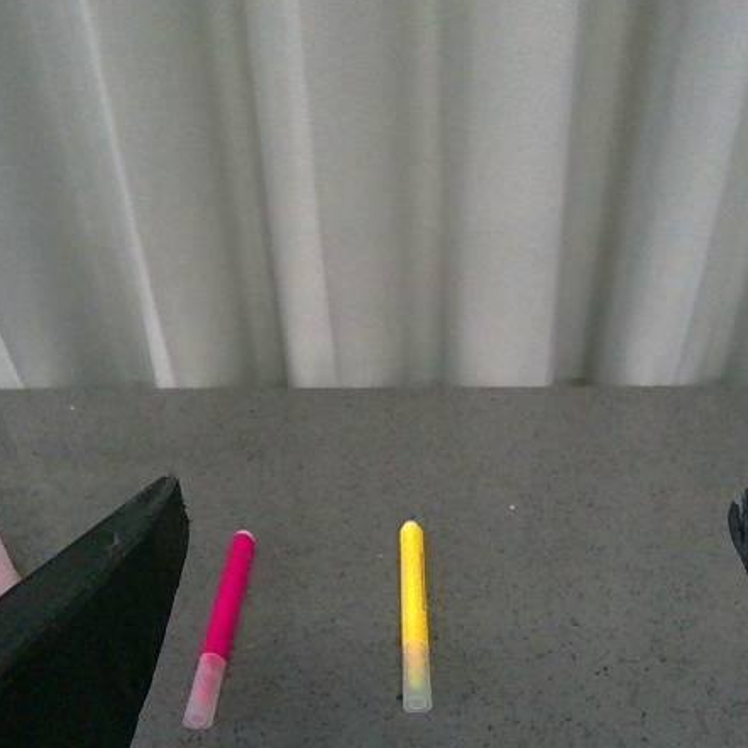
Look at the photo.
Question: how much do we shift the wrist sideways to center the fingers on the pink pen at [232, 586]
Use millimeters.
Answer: 112 millimeters left

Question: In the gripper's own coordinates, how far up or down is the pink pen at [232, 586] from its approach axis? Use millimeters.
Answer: 272 millimeters down

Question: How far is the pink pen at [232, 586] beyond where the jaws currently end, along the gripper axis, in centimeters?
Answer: about 21.6 centimeters

